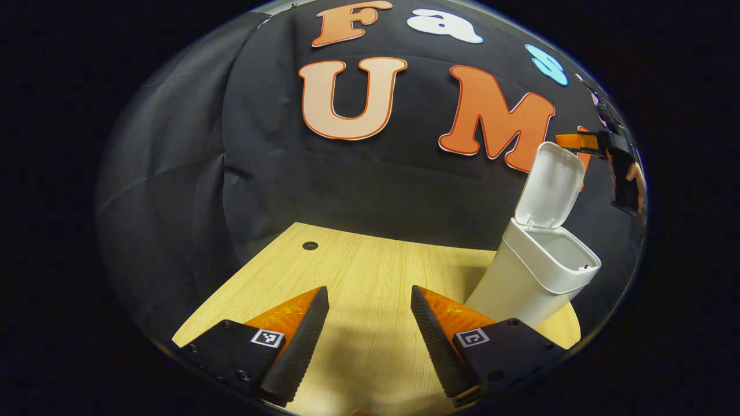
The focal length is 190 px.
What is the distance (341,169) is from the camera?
0.528 meters

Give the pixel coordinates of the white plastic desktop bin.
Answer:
(535, 277)

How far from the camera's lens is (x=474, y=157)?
1.471 feet

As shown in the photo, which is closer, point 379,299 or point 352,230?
point 379,299

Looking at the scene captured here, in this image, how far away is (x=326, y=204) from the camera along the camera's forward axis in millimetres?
602

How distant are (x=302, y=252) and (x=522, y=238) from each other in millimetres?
574

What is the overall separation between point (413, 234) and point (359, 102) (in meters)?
0.503

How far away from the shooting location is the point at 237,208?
522 millimetres

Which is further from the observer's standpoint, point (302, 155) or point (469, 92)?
point (302, 155)

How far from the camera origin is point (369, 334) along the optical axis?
1.012ft

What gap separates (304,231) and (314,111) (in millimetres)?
465

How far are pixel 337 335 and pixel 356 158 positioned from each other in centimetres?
50.7

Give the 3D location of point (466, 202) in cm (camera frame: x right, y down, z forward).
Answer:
(30.6, -3.2, 52.7)

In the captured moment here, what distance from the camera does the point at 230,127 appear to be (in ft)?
1.379

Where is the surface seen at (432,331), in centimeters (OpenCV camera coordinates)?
(3.8, 8.1, 8.4)

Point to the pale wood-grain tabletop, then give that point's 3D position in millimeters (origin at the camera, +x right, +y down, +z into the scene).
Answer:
(370, 271), at (3, 196, 507)

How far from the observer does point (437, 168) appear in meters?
0.487

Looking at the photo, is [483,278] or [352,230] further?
[352,230]

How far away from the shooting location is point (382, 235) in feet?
2.140
